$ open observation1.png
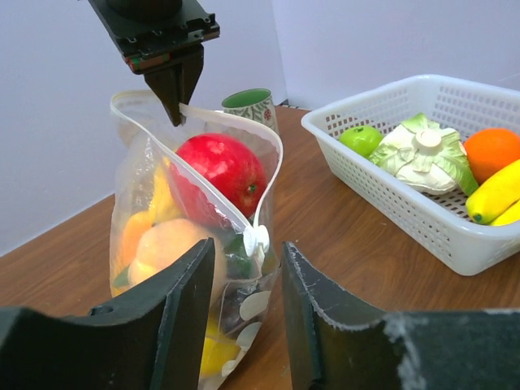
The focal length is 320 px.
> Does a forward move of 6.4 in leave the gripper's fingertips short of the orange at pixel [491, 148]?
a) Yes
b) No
a)
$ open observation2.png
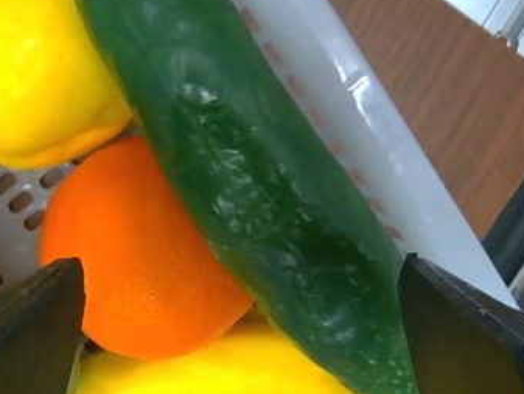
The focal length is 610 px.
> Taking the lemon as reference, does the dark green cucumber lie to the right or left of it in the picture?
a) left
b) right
b)
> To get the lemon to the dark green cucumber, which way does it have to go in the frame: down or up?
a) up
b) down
b)
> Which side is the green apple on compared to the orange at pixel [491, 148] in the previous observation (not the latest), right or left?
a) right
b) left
b)
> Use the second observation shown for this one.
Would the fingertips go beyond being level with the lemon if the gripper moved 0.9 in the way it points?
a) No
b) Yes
a)
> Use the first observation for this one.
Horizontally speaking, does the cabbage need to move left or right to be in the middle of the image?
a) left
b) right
a)
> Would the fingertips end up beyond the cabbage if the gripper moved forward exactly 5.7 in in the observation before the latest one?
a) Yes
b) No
b)
